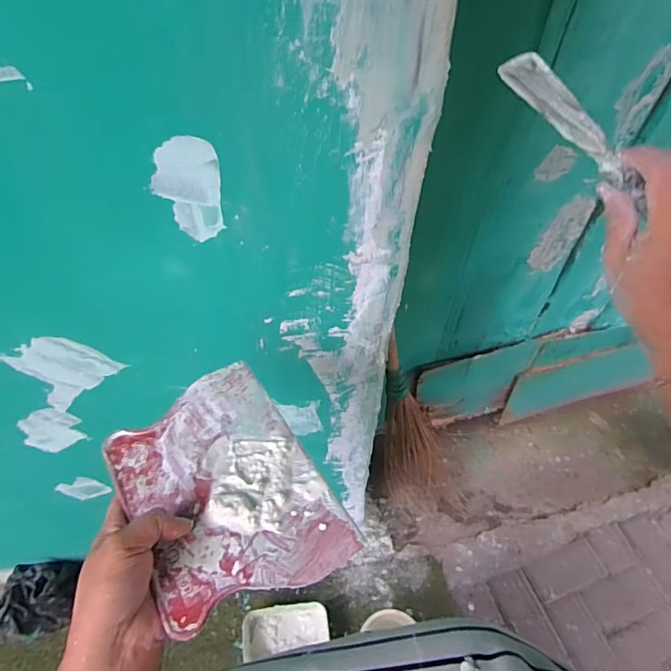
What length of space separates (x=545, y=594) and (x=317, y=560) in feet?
4.046

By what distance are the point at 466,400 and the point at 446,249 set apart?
669 mm

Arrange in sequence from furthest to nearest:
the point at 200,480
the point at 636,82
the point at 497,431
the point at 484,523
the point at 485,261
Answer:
1. the point at 497,431
2. the point at 484,523
3. the point at 485,261
4. the point at 636,82
5. the point at 200,480

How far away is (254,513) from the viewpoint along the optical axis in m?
0.368

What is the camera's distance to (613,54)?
0.639m

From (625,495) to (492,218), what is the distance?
1.094 meters

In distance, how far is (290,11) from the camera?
0.998 feet

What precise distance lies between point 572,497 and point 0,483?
5.547ft

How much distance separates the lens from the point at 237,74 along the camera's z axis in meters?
0.328

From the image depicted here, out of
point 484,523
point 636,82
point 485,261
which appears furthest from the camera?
point 484,523

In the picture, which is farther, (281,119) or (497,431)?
(497,431)

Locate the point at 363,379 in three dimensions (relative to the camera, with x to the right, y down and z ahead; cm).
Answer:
(4.0, 6.3, 68.7)

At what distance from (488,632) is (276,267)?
1.158 ft

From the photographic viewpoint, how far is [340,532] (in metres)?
0.361

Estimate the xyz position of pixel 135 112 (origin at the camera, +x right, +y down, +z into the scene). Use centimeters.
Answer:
(-14.4, -16.0, 34.3)

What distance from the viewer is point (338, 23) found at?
1.026 ft

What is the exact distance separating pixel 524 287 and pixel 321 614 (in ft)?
3.133

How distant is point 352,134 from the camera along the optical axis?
377 millimetres

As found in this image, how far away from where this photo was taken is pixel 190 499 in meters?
0.387

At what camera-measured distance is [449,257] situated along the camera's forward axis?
909mm

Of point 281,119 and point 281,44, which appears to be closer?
point 281,44

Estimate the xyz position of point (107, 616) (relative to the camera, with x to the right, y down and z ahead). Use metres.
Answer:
(-0.147, 0.182, 0.308)

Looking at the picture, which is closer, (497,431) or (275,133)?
(275,133)
